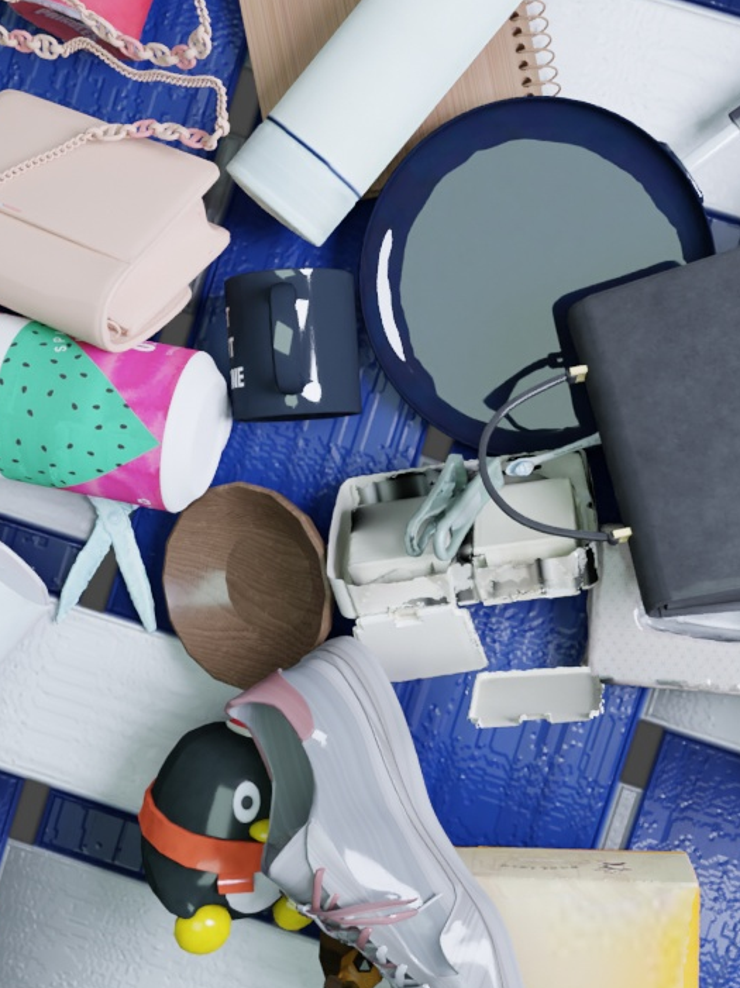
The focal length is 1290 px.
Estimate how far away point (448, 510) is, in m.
0.662
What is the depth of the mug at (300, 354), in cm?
70.0
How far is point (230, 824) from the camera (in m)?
0.661
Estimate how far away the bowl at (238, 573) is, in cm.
72.9
